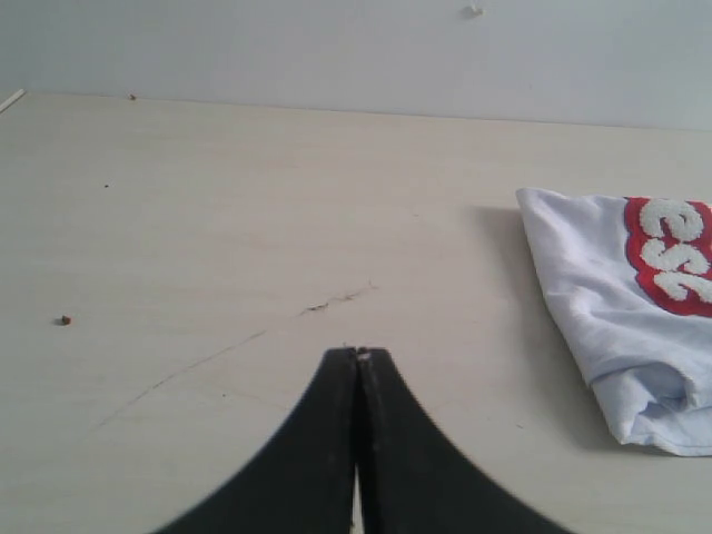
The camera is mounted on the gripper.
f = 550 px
**Point to the white T-shirt, then give the depth in inches.**
(600,299), 15 inches

**I'm wondering how far the red logo at (673,257) is from the spot at (507,97). Measure in inches. A rough figure will do.**
about 12 inches

**Where in the image do you see a thin dark scratch, and how far from the camera (in inches)?**
(339,299), 15 inches

**How far does the camera sit from the spot at (92,438), in inches? A rough figure will do.**
about 12 inches

**In this picture, how far from the camera is the spot at (535,221), in inches? A rough figure will do.**
about 18 inches

